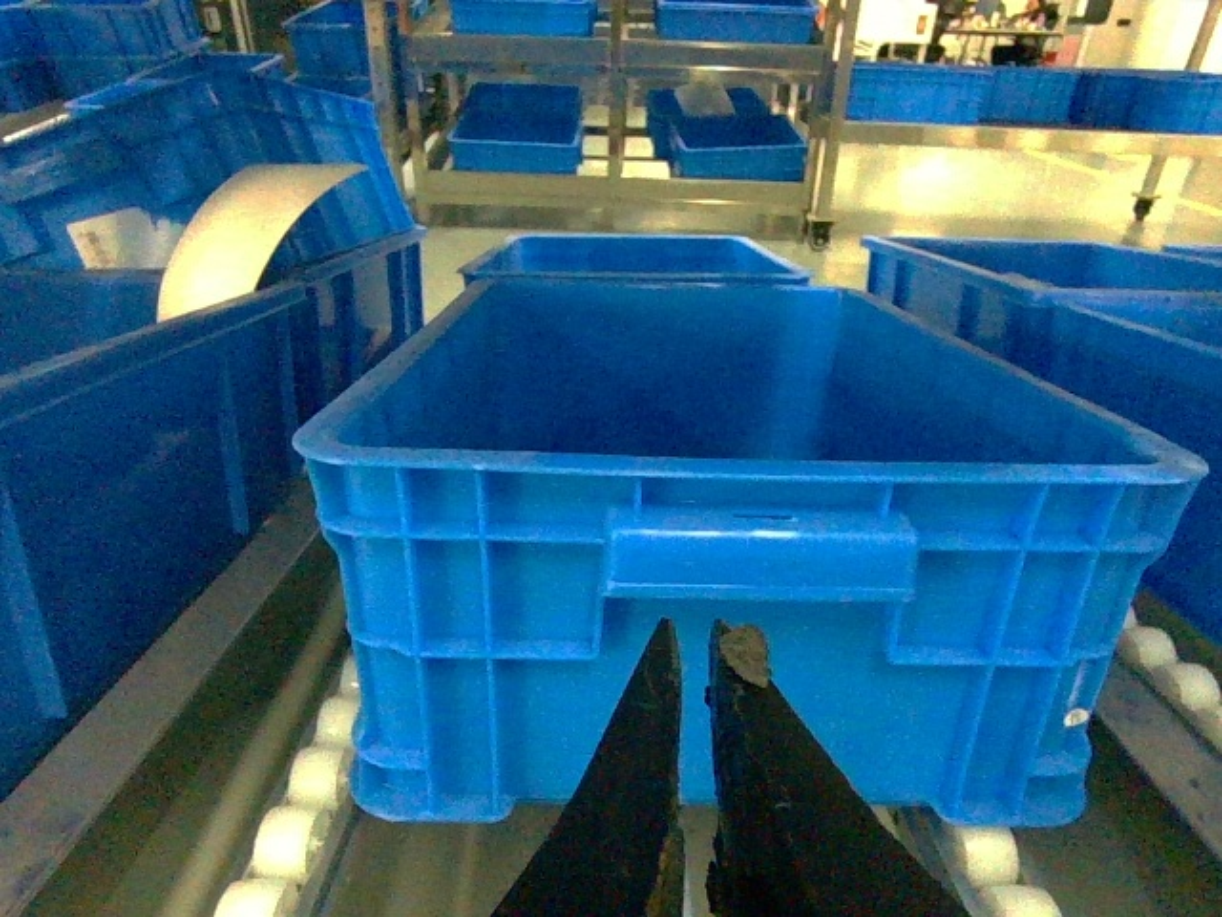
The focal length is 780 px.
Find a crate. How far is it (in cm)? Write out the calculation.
Position in the image: (936, 530)
Edges: (334, 549), (1157, 554)
Size in pixels = √((1157 - 334)² + (554 - 549)²) = 823 px
Actual size ≈ 29.2 cm
Depth = focal length × actual size / size in pixels = 780 × 29.2 / 823 = 27.7 cm
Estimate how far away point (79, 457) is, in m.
0.357
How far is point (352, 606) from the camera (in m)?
0.280
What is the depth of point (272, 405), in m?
0.575
